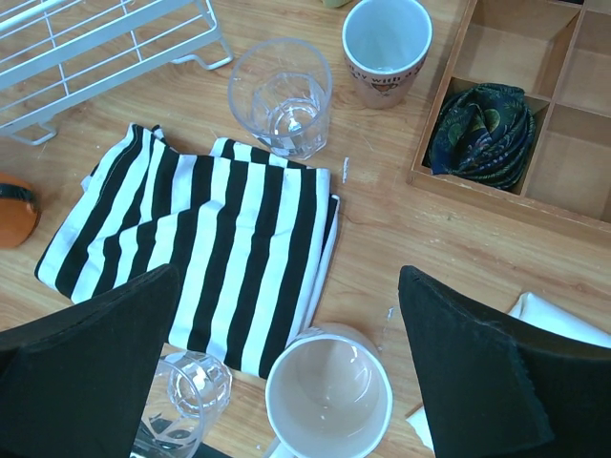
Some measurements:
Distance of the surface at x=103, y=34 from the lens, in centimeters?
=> 31.4 centimeters.
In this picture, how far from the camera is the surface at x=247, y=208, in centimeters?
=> 36.0 centimeters.
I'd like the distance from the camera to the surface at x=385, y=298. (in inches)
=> 13.5 inches.
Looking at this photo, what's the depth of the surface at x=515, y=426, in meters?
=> 0.070 meters.
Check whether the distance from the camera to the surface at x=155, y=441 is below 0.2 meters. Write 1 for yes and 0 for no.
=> 0
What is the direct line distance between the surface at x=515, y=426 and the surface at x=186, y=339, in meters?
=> 0.328 meters.
